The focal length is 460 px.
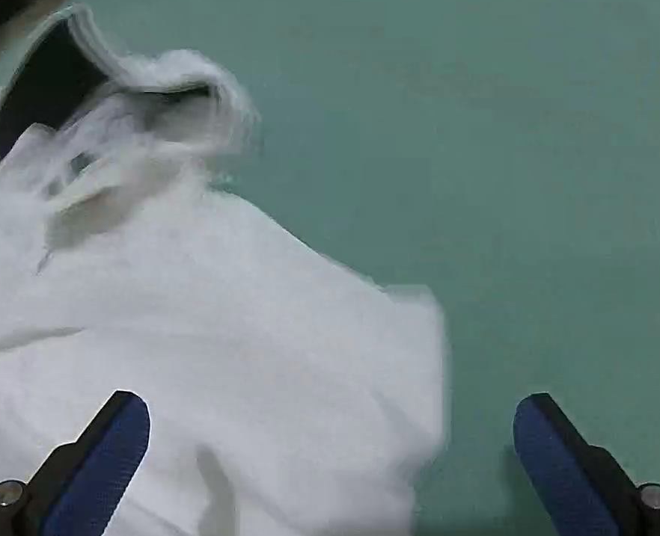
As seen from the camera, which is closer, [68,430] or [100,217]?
[68,430]

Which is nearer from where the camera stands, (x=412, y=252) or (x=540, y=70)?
(x=412, y=252)

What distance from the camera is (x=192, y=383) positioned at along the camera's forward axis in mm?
171

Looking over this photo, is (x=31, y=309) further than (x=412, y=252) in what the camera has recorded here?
Yes

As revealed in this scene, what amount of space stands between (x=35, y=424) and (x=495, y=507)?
0.680ft

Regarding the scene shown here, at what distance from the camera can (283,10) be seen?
15.26 inches

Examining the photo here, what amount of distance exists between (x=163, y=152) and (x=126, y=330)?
0.326 feet

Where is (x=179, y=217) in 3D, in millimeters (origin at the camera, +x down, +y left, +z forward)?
(-25, 75, 222)

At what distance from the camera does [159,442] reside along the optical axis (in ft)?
0.521

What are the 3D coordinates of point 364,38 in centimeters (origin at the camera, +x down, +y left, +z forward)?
(-17.2, -2.6, 31.5)

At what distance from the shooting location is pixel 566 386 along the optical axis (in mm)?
145

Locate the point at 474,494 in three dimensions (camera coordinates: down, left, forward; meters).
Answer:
(0.074, -0.047, 0.133)

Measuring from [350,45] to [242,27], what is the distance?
0.135 metres

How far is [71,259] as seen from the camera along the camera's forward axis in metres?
0.235

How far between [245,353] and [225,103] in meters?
0.150

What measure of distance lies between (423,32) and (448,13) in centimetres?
3.8

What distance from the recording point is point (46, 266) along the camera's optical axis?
24.0 centimetres

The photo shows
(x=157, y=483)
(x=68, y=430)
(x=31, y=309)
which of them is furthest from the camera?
(x=31, y=309)

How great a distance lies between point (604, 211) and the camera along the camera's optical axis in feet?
0.595

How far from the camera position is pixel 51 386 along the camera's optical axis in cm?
19.2

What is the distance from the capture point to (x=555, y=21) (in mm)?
281

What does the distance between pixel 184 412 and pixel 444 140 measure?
0.181 metres

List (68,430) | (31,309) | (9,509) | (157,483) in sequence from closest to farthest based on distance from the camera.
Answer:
(9,509)
(157,483)
(68,430)
(31,309)
